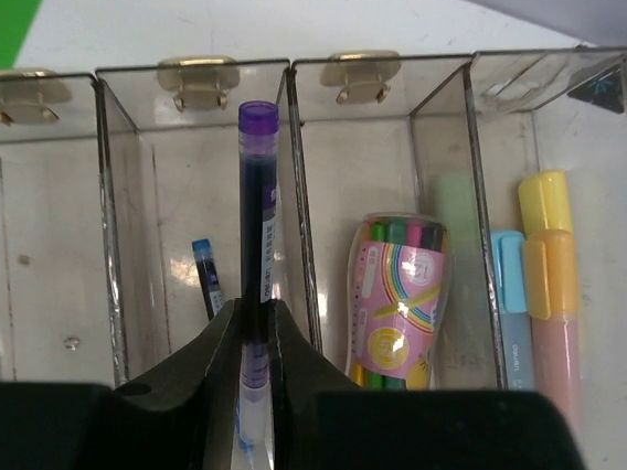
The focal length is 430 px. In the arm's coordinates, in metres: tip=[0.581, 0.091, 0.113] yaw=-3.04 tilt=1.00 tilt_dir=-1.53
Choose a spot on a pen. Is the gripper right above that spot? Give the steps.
Pen: at (508, 241)
Spot straight below the gripper: (255, 311)
Offset right in the picture ≈ 0.140 m
Offset up in the picture ≈ 0.039 m
Picture right, in the arm's axes = (cos(yaw), sin(yaw)) = (cos(-3.04), sin(-3.04)) = (-0.995, -0.101)
Picture up, in the arm's axes = (-sin(yaw), cos(yaw)) = (0.101, -0.995)
Move = offset right × picture right + offset up × picture up = 0.140 × (-0.995, -0.101) + 0.039 × (0.101, -0.995) = (-0.135, -0.053) m
New position = tip + move = (0.581, 0.091) + (-0.135, -0.053) = (0.446, 0.038) m
Distance to move = √((-0.135)² + (-0.053)²) = 0.145 m
Lined up (within 0.02 m)? 0.145 ≥ 0.02, so no
